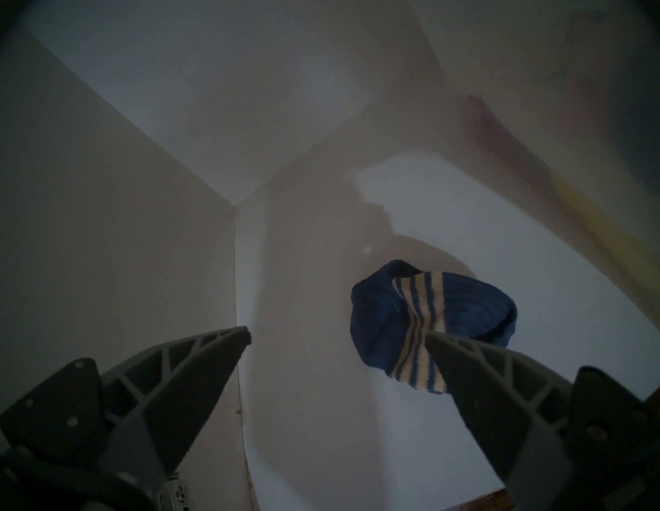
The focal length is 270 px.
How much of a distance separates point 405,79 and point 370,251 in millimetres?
340

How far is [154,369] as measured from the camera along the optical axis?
73 millimetres

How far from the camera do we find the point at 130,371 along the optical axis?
6.6 cm

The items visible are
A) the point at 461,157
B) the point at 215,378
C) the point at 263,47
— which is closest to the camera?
the point at 215,378

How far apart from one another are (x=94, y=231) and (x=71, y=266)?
2.03 inches

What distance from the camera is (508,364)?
0.071 metres

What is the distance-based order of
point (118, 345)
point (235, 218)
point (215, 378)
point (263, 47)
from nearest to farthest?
point (215, 378), point (118, 345), point (263, 47), point (235, 218)

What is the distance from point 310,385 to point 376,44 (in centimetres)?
49.1

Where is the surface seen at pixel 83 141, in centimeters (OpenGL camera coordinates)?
(-30.8, 14.2, -28.1)

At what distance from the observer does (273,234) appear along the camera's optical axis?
0.429m

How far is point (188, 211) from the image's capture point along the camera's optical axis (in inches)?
16.16

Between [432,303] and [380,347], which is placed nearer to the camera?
[432,303]

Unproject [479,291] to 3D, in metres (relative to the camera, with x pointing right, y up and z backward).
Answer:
(0.097, -0.023, -0.168)

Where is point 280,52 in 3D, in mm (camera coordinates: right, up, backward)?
(-74, 301, -369)

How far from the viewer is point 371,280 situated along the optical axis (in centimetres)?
23.9

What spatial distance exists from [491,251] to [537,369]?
186 millimetres

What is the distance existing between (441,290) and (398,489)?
6.27 inches

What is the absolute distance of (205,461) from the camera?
0.755 ft

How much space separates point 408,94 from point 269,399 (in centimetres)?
47.7

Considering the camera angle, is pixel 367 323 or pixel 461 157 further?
pixel 461 157

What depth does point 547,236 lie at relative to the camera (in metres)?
0.203

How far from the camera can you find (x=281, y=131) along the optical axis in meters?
0.458

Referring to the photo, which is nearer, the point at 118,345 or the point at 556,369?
the point at 556,369
